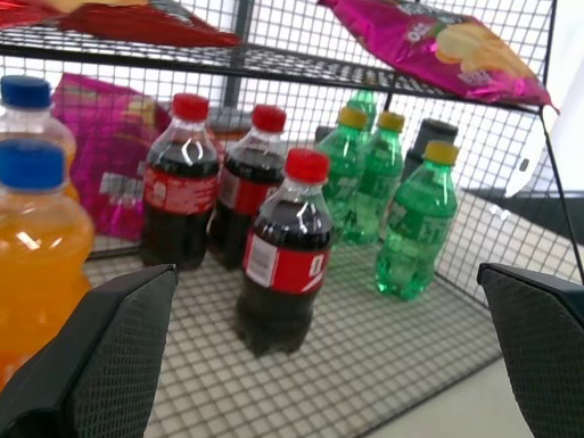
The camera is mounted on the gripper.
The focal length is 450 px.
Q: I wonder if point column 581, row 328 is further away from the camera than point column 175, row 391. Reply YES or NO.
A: NO.
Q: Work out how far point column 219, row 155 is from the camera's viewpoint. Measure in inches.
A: The camera is 14.9 inches from point column 219, row 155.
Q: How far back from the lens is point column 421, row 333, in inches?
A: About 15.8 inches from the camera.
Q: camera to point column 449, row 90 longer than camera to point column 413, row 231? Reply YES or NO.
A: NO.
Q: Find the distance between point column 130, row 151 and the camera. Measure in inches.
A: Maybe 17.5 inches.
